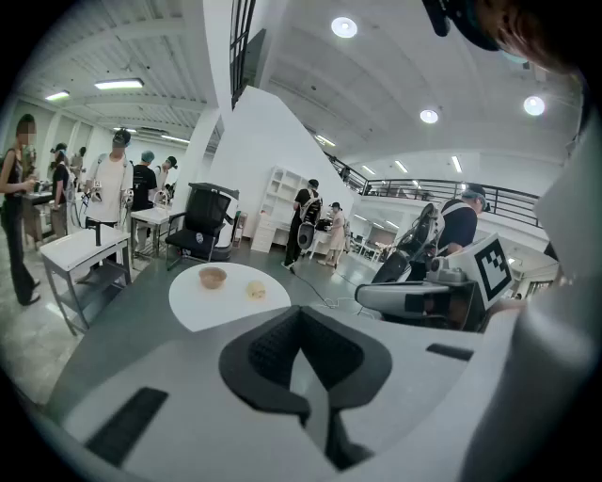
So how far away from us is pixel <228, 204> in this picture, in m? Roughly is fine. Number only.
1.65
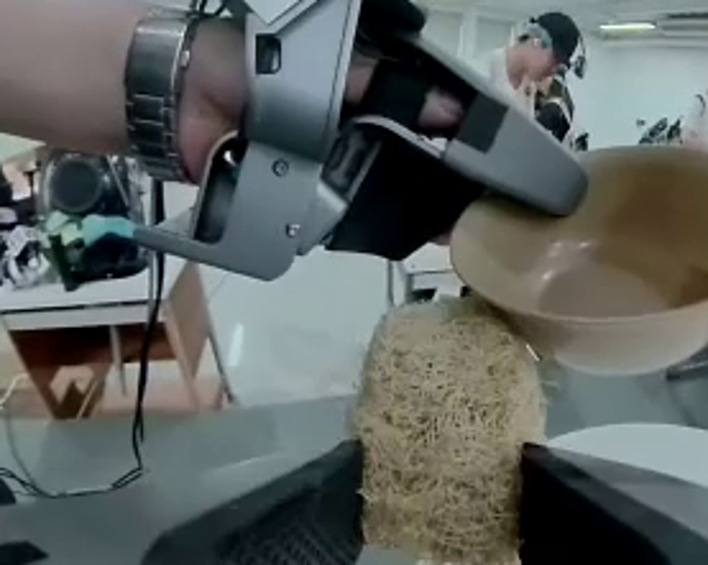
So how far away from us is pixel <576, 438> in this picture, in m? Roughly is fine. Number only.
0.35
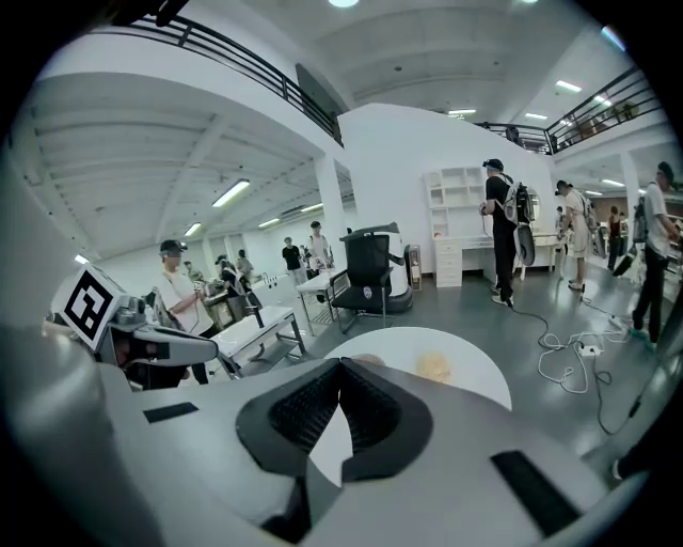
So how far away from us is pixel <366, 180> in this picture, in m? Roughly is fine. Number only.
2.83
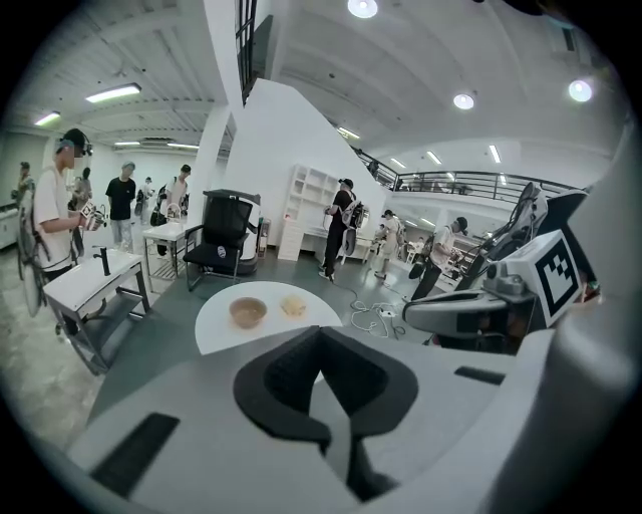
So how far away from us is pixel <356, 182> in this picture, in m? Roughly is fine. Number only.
3.58
